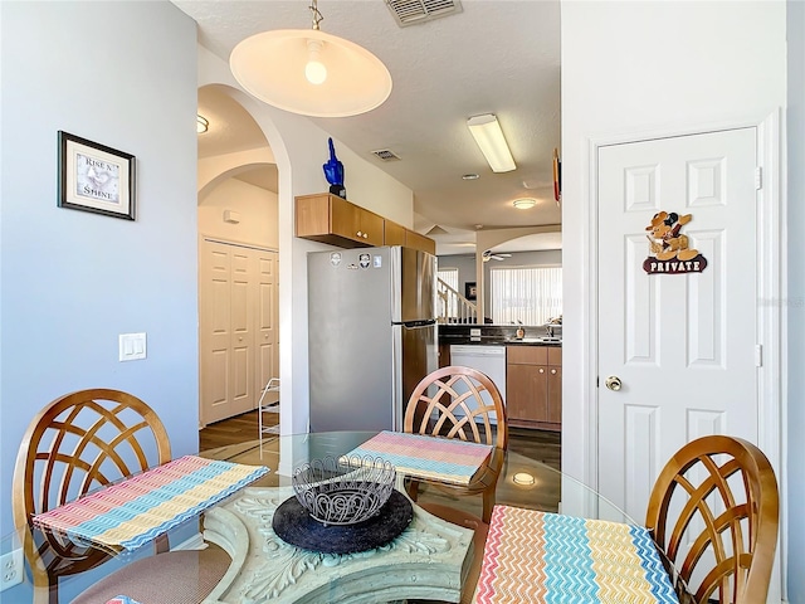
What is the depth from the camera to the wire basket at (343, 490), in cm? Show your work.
Edges: (292, 488), (394, 488)
Physical size across the line of sight ≈ 25.6 cm
Size in the image = 394 - 292 = 102 px
Focal length ≈ 420 px
Distance = focal length * physical size / size in the image = 420 * 25.6 / 102 = 105.4 cm
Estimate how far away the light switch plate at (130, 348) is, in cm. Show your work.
Edges: (132, 333), (132, 360)
Physical size across the line of sight ≈ 11.7 cm
Size in the image = 360 - 333 = 27 px
Distance = focal length * physical size / size in the image = 420 * 11.7 / 27 = 182.0 cm
